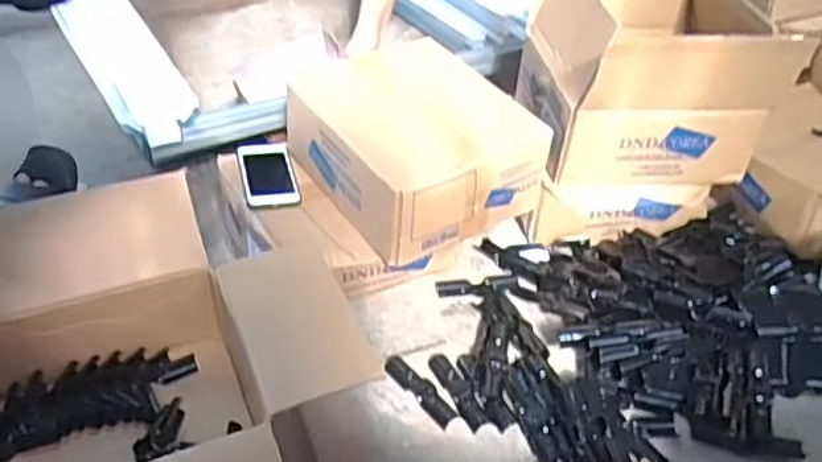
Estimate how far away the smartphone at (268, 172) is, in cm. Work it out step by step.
Edge pixels: (261, 144), (275, 207)
Actual size parallel to the image plane ≈ 10.0 cm
Size in pixels = √((275 - 261)² + (207 - 144)²) = 65 px
Focal length ≈ 780 px
Depth = focal length · actual size / size in pixels = 780 · 10.0 / 65 = 120.0 cm
